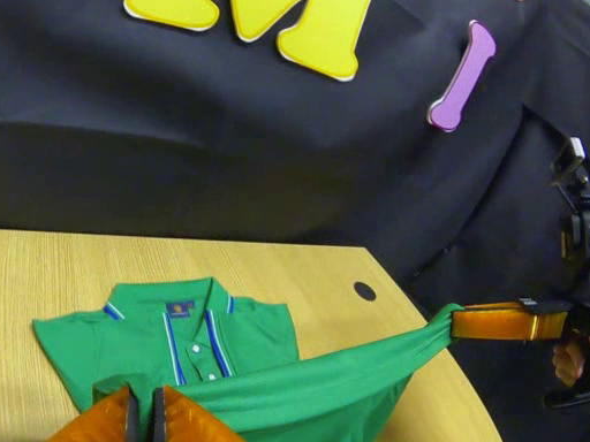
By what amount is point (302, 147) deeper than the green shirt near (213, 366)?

It's 182 millimeters farther away.

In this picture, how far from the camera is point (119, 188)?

It's roughly 429 millimeters from the lens.

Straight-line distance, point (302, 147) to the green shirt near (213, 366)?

Around 368 millimeters.

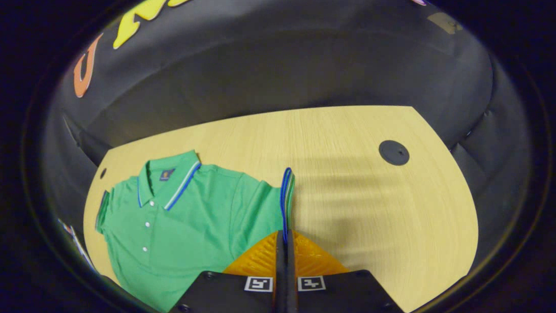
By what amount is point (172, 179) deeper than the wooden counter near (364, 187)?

It's 52 millimeters farther away.

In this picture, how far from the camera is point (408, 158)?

It's roughly 186 millimeters from the lens.

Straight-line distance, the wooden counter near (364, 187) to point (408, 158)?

Around 99 millimeters.

